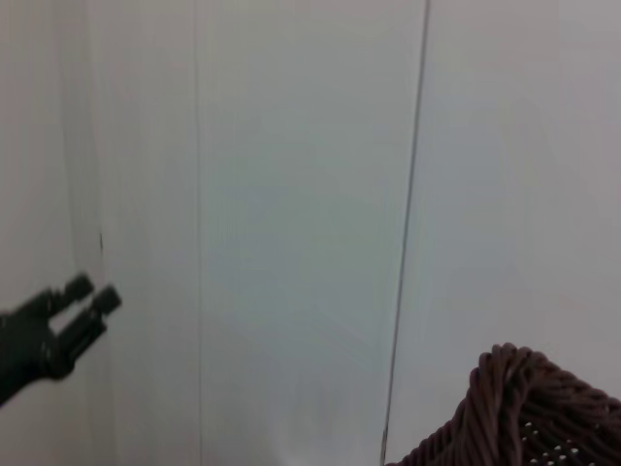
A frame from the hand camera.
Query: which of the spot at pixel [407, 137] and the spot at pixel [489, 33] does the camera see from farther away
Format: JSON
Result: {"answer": "spot at pixel [407, 137]"}
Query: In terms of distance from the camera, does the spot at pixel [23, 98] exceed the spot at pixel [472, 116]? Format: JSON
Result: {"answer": true}
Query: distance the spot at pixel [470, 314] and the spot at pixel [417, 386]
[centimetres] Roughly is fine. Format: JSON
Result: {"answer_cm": 11}
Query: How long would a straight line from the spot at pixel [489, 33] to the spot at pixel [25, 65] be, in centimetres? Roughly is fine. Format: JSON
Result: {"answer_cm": 70}
